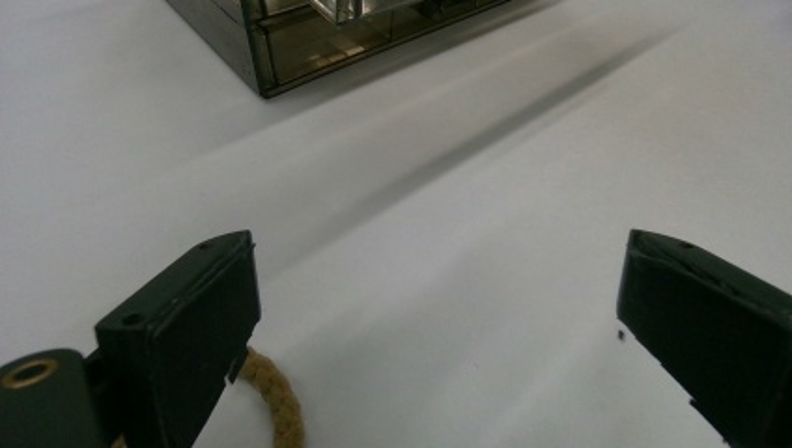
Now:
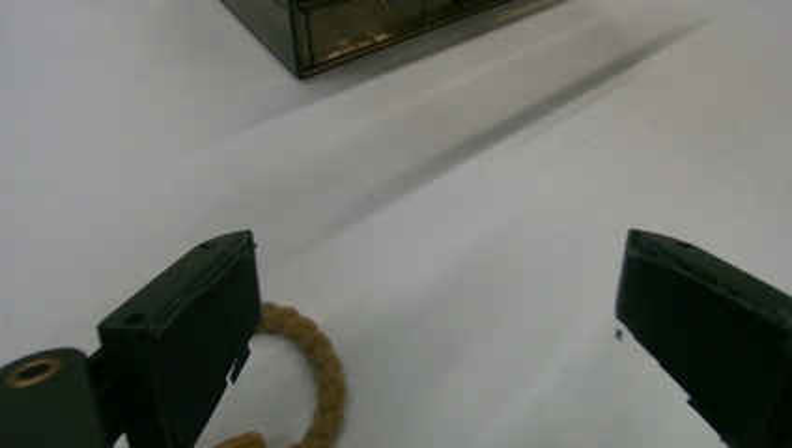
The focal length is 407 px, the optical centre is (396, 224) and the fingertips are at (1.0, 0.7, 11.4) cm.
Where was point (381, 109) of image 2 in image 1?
[349, 127]
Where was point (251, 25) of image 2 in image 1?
[213, 43]
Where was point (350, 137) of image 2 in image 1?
[316, 157]
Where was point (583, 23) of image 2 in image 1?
[554, 33]
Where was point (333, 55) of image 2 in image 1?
[298, 73]
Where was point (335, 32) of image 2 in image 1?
[300, 49]
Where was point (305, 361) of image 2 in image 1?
[260, 403]
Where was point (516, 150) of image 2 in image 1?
[489, 165]
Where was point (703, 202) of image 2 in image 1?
[680, 213]
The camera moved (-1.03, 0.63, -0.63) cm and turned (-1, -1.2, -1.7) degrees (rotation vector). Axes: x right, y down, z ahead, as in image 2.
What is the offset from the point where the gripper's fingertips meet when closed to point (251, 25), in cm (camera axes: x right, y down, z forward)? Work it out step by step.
Same point in image 1: (213, 43)
Lens distortion: small
With the camera's turn undone = (213, 43) rotated by (1, 1.2, 1.7) degrees = (227, 31)
Parallax in x = 227 − 251 = -24 px
Pixels from centre = 227 − 396 = -169 px
Depth = (focal length × move right − pixels from centre × move ahead) / parallax = (407 × (-1.03) − (-169) × (-0.63)) / (-24) = (-419.21 − 106.47) / (-24) = -525.68 / (-24) = 21.9 cm
Right of the camera = (x − centre x) × depth / focal length = (251 − 396) × 21.9 / 407 = -7.8 cm
Down from the camera = (y − centre y) × depth / focal length = (25 − 224) × 21.9 / 407 = -10.7 cm
From the fingertips = (right, down, depth) − fingertips = (-7.8, -10.7, 21.9) − (1.0, 0.7, 11.4) = (-8.8, -11.4, 10.5) cm
Is that point where the fingertips would close? no
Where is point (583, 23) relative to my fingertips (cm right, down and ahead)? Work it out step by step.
Same point in image 1: (554, 33)
Lens distortion: small
With the camera's turn undone = (554, 33) rotated by (1, 1.2, 1.7) degrees = (571, 28)
Parallax in x = 571 − 583 = -12 px
Pixels from centre = 571 − 396 = 175 px
Depth = (focal length × move right − pixels from centre × move ahead) / parallax = (407 × (-1.03) − 175 × (-0.63)) / (-12) = (-419.21 − (-110.25)) / (-12) = -308.96 / (-12) = 25.7 cm
Right of the camera ≈ 12.0 cm
Down from the camera ≈ -12.8 cm
From the fingertips = (right, down, depth) − fingertips = (12.0, -12.8, 25.7) − (1.0, 0.7, 11.4) = (11.0, -13.5, 14.3) cm
Is that point where the fingertips would close? no
